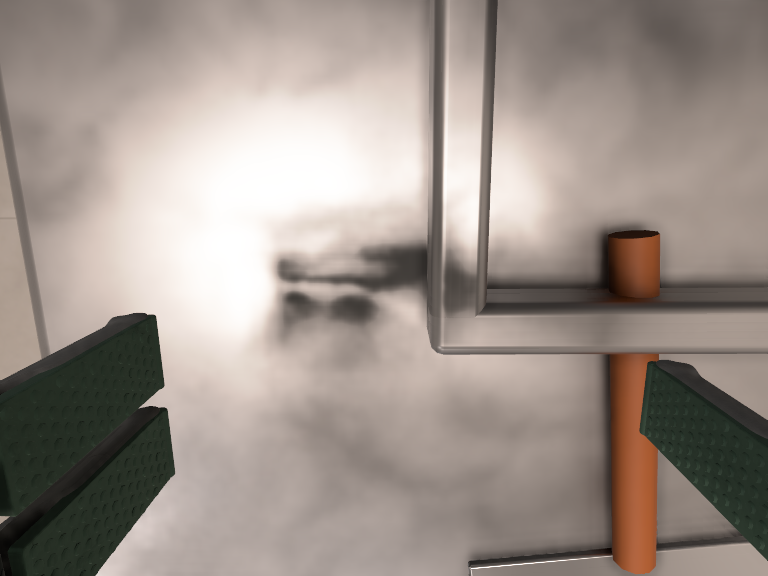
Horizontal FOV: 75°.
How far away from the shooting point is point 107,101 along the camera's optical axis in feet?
0.766

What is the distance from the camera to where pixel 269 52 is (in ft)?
0.745

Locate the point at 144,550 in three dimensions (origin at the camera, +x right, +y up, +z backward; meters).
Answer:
(-0.140, -0.153, -0.290)

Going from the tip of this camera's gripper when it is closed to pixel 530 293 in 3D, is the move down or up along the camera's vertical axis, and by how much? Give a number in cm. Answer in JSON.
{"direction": "up", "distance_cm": 3.5}

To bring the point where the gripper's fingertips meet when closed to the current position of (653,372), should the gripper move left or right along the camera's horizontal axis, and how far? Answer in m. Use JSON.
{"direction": "right", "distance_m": 0.082}

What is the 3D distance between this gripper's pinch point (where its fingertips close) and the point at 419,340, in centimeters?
8.7

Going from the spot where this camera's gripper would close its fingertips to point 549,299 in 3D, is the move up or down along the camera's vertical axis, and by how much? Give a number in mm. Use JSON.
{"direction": "up", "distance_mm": 32}

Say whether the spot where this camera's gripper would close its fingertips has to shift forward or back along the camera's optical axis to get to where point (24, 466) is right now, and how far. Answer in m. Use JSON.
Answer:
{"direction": "back", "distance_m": 0.062}

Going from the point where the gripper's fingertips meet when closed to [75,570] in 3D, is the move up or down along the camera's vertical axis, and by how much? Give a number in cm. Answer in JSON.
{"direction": "down", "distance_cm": 3.4}

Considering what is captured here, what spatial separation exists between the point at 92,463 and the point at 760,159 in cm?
29.6

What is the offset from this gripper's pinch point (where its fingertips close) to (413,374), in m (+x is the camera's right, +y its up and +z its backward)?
(0.009, -0.008, -0.090)

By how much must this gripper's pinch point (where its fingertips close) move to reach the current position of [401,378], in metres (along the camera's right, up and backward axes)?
(0.003, -0.010, -0.091)

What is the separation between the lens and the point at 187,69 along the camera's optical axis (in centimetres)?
22.9

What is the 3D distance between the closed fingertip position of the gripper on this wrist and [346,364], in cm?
9.3

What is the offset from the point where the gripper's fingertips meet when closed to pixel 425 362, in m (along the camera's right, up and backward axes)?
(0.016, -0.001, -0.088)

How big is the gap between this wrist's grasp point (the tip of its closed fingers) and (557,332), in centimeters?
8.6

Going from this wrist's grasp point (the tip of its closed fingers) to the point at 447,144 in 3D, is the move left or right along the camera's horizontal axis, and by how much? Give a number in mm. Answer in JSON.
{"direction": "right", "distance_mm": 20}

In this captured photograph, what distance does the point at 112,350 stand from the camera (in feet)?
0.467

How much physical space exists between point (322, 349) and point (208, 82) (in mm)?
140

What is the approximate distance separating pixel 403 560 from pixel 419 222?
0.196m
